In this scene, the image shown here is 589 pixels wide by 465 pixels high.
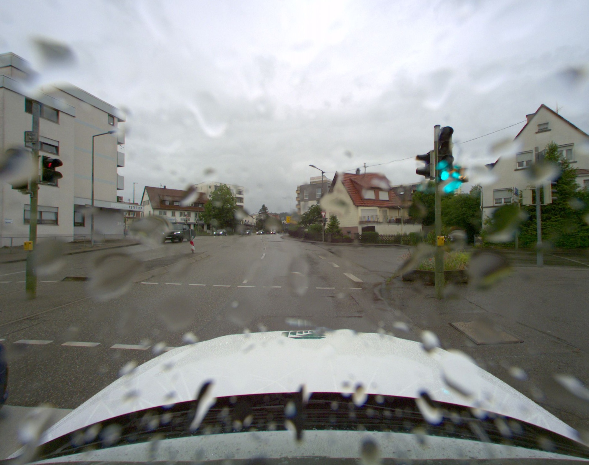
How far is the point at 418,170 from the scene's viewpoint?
578cm

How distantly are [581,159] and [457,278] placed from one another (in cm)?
2195

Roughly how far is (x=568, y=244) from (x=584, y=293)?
1752cm

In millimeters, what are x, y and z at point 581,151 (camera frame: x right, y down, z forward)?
(20898, -5784, 19064)

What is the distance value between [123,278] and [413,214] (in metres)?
39.6

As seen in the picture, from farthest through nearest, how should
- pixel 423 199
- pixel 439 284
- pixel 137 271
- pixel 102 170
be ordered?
pixel 423 199 → pixel 102 170 → pixel 137 271 → pixel 439 284

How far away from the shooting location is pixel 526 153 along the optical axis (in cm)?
2126

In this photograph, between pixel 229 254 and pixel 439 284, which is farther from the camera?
pixel 229 254

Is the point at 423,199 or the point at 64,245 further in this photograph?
the point at 423,199

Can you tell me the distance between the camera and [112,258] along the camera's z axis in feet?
45.7

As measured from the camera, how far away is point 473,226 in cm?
2892

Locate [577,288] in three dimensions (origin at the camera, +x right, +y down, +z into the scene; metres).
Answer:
(5.93, 1.16, 5.52)

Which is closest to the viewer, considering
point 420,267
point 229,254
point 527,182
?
point 420,267

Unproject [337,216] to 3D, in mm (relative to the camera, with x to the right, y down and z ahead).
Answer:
(5915, -2110, 36263)

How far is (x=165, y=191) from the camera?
76.0 m

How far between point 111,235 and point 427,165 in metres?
34.8

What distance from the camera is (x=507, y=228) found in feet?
64.8

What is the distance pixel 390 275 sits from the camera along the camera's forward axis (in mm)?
7959

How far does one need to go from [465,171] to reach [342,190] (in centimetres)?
3060

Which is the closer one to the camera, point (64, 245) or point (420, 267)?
point (420, 267)

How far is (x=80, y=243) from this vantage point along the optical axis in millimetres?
25008

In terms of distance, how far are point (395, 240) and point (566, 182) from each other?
12755mm

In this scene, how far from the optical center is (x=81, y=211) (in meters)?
27.8
